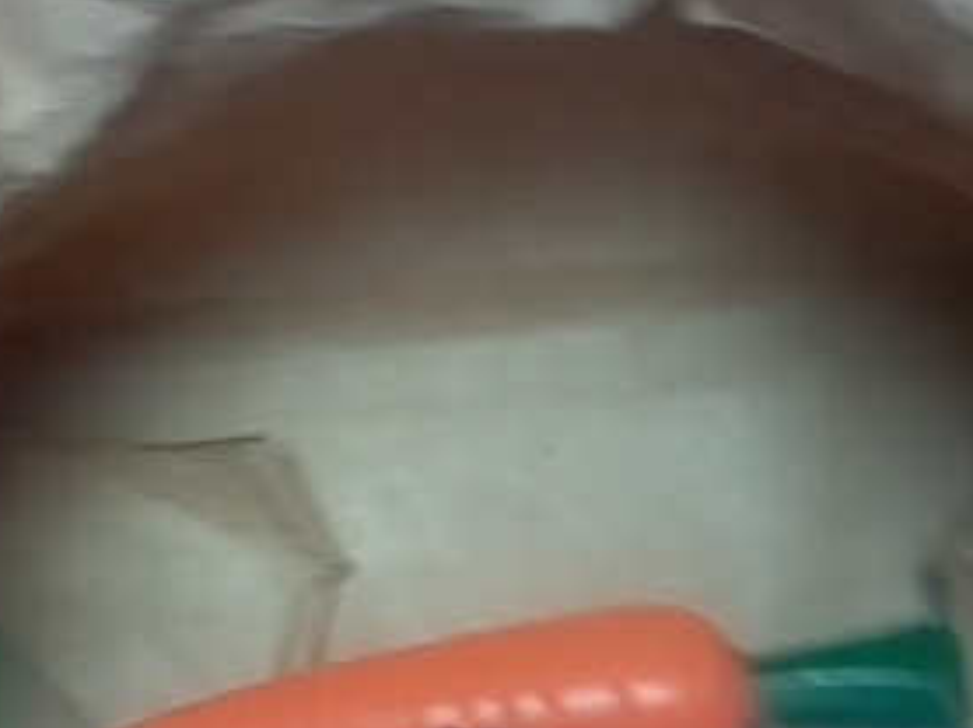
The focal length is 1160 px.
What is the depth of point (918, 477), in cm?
18.8
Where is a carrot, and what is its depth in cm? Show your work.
Location: (645, 691)
Edges: (190, 703), (957, 703)
Size in the image = 957 - 190 = 767 px
Actual size: about 12.3 cm
Depth = focal length * actual size / size in the image = 1160 * 12.3 / 767 = 18.6 cm
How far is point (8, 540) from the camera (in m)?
0.200
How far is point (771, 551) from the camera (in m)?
0.189
